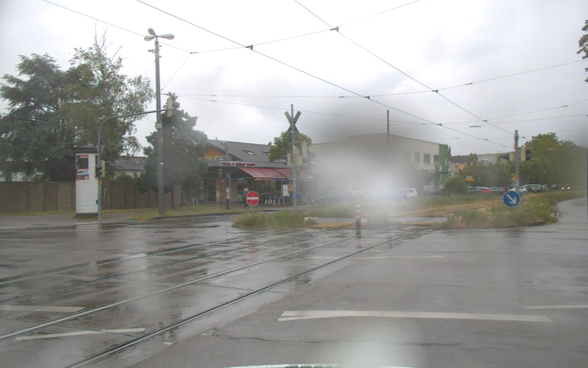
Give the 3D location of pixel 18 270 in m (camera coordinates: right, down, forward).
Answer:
(-5.70, 1.73, 10.05)

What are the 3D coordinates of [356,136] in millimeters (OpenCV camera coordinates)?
(9130, -6694, 77593)

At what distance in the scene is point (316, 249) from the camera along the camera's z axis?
12.3 meters

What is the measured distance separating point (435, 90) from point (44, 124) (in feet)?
171

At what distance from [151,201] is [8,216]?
469 inches

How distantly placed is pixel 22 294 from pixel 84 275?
155 centimetres

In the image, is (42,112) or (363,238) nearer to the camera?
(363,238)

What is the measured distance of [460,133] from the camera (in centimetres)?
1855

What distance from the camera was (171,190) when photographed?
3964cm

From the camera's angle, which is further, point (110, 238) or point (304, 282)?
point (110, 238)

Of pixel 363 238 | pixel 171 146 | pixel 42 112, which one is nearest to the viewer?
pixel 363 238

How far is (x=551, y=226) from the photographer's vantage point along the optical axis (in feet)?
55.6

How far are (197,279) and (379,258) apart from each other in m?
3.80

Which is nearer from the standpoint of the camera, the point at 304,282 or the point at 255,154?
the point at 304,282

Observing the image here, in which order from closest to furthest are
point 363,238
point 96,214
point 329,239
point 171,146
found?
point 329,239 < point 363,238 < point 96,214 < point 171,146

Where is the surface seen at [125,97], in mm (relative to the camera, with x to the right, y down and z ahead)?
(-13953, -6428, 39759)

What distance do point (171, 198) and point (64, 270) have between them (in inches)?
1364

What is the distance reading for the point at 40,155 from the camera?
60.5 metres

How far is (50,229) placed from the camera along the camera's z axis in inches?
1547

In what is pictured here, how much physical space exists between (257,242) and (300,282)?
12905 millimetres

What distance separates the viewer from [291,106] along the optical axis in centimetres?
2346

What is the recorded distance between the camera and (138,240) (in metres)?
14.9

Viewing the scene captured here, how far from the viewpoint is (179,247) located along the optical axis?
539 inches
